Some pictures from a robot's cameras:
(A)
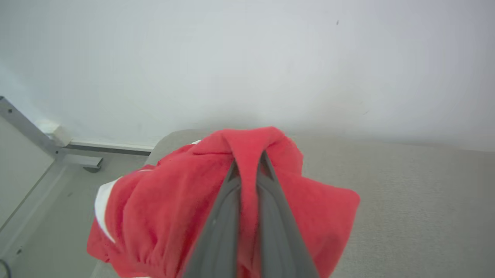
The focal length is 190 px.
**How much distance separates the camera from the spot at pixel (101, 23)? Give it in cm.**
41.5 cm.

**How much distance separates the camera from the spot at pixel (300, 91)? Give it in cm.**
55.2 cm.

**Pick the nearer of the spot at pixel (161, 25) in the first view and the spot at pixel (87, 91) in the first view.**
The spot at pixel (161, 25) in the first view.

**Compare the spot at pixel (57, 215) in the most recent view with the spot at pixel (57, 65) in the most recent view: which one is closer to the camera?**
The spot at pixel (57, 65) in the most recent view.

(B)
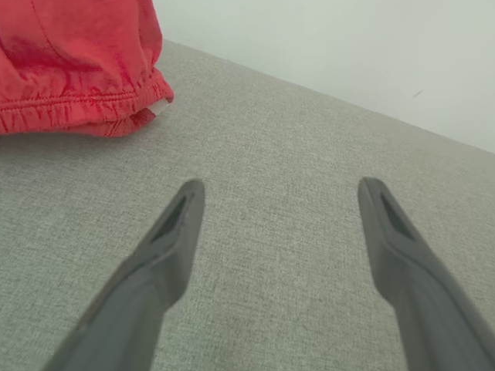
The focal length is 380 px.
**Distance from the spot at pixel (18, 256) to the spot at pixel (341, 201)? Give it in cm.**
21.2 cm.

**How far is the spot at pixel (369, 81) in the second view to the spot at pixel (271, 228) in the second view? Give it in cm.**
47.6 cm.

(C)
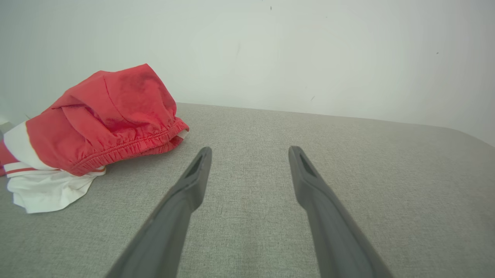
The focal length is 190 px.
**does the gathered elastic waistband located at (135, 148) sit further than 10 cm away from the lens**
Yes.

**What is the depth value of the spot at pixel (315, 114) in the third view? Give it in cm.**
49.1 cm.

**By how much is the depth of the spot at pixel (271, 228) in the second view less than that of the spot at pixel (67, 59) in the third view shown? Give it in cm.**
33.9 cm.

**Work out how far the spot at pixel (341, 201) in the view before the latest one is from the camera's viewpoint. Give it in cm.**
28.8 cm.

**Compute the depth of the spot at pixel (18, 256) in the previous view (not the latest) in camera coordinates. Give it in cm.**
20.0 cm.

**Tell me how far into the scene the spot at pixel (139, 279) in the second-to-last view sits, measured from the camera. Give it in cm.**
7.8 cm.

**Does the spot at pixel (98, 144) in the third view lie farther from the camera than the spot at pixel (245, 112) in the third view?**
No.

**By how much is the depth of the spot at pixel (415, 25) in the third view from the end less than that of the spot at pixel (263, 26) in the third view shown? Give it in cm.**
12.8 cm.

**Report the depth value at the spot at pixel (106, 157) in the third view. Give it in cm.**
21.2 cm.

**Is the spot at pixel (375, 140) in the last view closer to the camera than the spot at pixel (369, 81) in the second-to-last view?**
Yes.

